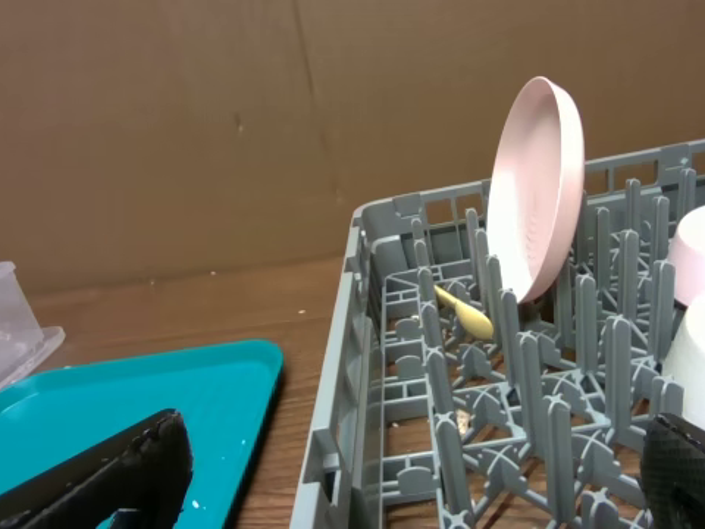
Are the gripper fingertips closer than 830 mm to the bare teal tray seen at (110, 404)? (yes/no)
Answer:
yes
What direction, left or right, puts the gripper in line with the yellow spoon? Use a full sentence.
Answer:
For alignment with the yellow spoon, the direction of travel is right.
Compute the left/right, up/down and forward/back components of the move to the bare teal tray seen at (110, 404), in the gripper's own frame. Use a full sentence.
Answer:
The hand-frame displacement from the fingertips to the bare teal tray seen at (110, 404) is 279 mm left, 226 mm down and 265 mm forward.
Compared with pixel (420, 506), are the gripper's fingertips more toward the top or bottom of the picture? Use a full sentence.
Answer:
The gripper's fingertips are closer to the top edge than pixel (420, 506).
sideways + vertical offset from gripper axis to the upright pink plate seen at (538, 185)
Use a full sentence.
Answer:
The alignment correction needed for the upright pink plate seen at (538, 185) in the gripper frame is 105 mm right and 40 mm down.
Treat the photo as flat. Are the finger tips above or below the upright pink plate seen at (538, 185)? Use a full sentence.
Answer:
The finger tips appear below the upright pink plate seen at (538, 185) in the photo.
